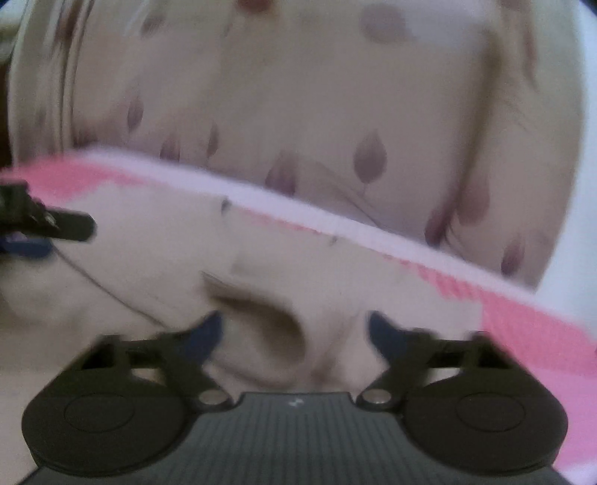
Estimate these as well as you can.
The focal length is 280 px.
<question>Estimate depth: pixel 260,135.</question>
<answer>Approximately 409 millimeters.</answer>
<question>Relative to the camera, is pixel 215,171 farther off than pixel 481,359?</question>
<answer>yes</answer>
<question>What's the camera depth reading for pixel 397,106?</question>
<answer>352 millimeters from the camera.</answer>
